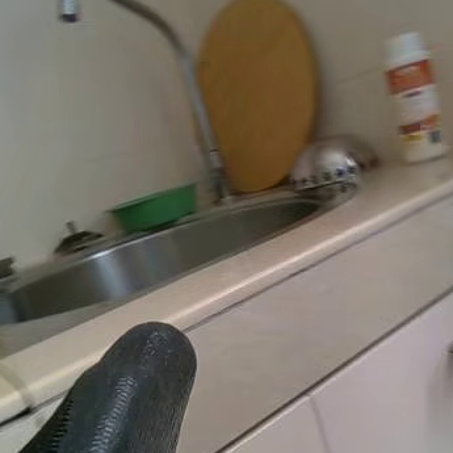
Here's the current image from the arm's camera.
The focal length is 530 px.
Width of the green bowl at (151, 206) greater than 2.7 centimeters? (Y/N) Y
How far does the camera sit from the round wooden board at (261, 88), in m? The depth is 0.817 meters.
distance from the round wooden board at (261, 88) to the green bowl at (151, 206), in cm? Around 25.1 centimeters, point to point.
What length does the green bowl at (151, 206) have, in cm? About 12.5 centimeters.
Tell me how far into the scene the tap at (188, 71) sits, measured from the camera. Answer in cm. Depth: 83.3 centimeters.
